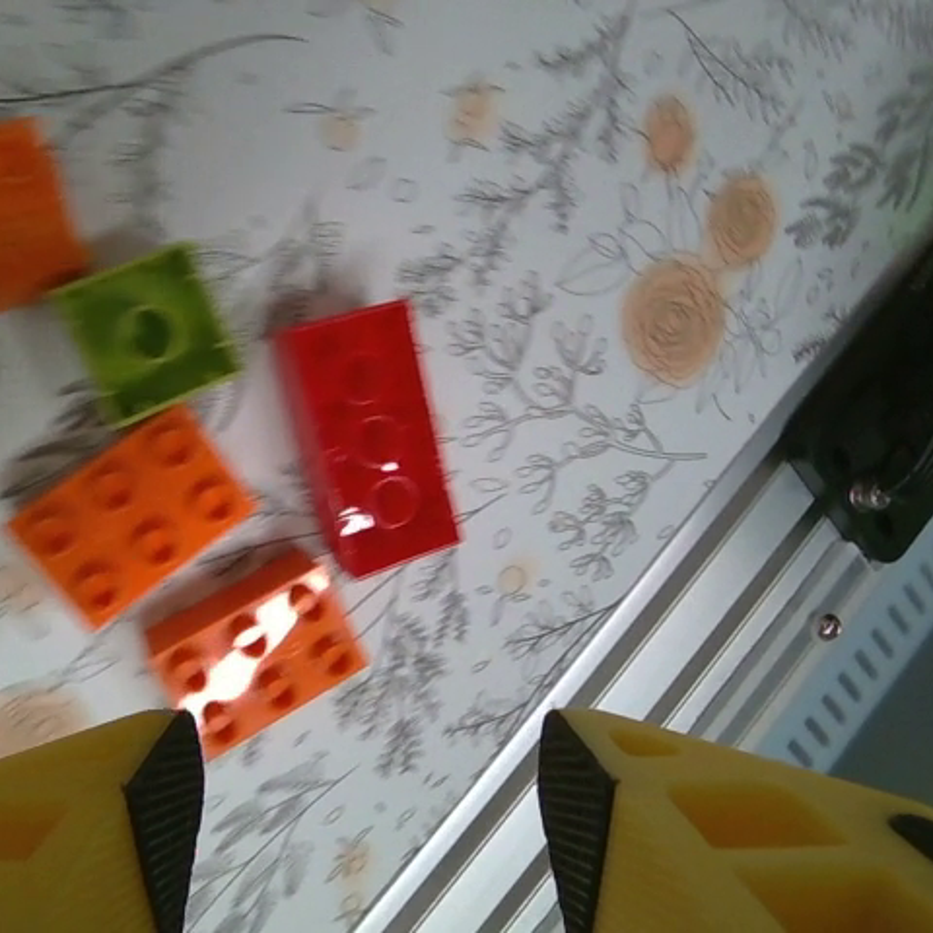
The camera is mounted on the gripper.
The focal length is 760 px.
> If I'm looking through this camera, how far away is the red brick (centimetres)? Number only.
18.5
